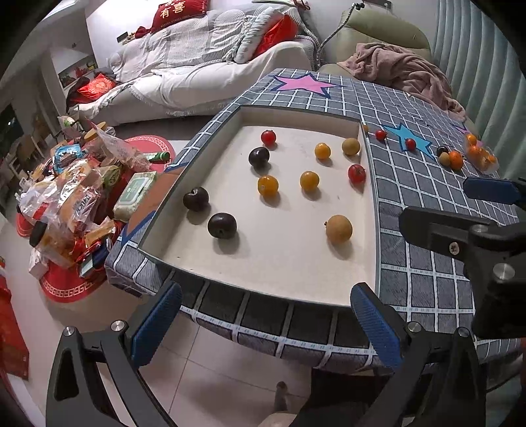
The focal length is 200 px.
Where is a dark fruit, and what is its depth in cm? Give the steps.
Location: (222, 224)
Edge pixels: (207, 225), (236, 225)
Apparent size = 236 - 207 = 29 px
Real size ≈ 2.8 cm
Distance from the camera = focal length * real size / apparent size = 200 * 2.8 / 29 = 19.3 cm
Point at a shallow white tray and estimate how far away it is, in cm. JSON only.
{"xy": [280, 252], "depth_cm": 18.8}
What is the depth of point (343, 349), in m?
0.135
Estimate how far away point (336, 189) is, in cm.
22.9
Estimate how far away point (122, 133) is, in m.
1.513
